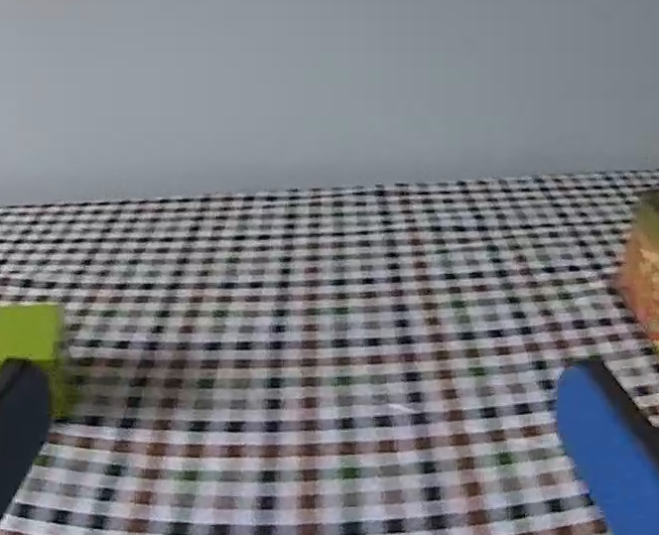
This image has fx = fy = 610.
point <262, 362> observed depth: 24.5 centimeters
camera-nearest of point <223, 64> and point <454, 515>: point <454, 515>
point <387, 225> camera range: 33.9 centimeters
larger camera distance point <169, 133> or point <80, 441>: point <169, 133>
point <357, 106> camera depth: 36.8 centimeters
